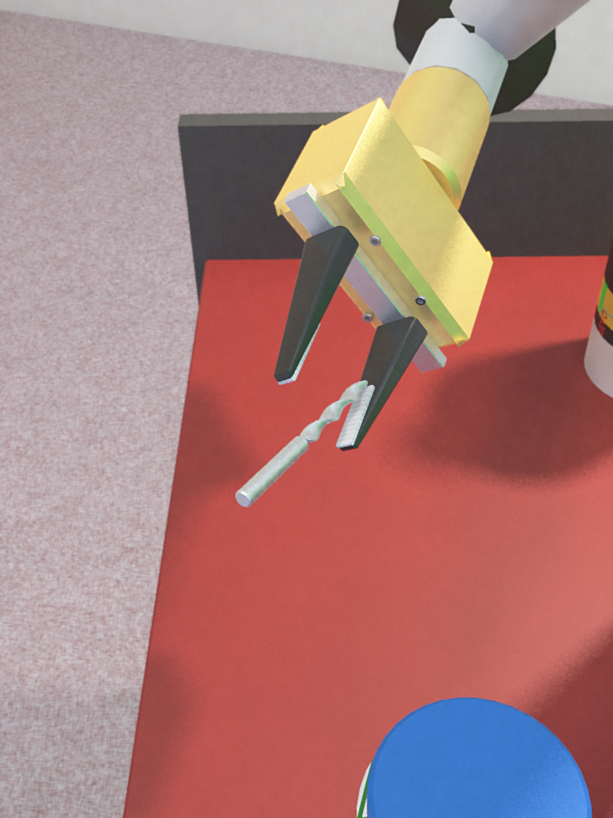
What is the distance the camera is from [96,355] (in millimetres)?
2190

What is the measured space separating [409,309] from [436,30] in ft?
0.561

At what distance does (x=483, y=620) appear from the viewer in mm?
540

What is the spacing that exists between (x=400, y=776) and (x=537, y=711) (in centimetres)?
17.2

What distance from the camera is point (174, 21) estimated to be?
349.8 centimetres

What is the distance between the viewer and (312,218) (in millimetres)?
375

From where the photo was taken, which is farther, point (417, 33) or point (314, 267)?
point (417, 33)

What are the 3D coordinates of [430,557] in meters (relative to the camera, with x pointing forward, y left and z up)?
(0.574, -0.075, -0.089)

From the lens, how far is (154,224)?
8.510 ft

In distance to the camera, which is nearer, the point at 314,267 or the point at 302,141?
the point at 314,267

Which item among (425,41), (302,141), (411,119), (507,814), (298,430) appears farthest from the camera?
(302,141)

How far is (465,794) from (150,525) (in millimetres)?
1515

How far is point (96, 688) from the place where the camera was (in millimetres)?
1563

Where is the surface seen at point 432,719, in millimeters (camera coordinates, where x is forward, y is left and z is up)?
(368, -48, -119)

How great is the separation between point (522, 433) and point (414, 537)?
12.0 centimetres

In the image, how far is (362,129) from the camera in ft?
1.254

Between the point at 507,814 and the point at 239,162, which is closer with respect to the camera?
the point at 507,814

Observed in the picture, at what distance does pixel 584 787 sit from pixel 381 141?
0.260 m

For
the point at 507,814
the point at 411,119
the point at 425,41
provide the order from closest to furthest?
the point at 507,814, the point at 411,119, the point at 425,41

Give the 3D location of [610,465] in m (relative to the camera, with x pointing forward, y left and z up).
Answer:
(0.627, -0.199, -0.037)

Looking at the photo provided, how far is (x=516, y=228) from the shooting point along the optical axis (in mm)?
786

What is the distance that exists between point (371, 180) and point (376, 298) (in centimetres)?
4.8

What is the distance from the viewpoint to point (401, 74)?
10.709 ft
